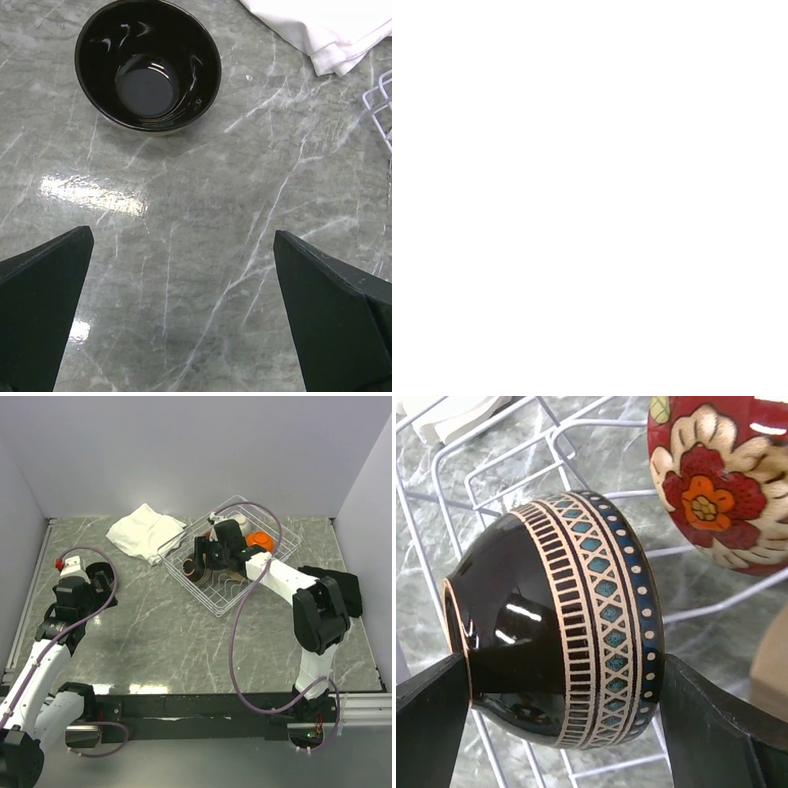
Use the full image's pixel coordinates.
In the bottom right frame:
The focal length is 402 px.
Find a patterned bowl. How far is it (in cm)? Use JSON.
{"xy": [551, 625], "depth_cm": 12.9}
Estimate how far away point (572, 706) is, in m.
0.13
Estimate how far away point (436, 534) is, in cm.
29.5
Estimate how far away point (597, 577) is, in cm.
13.2
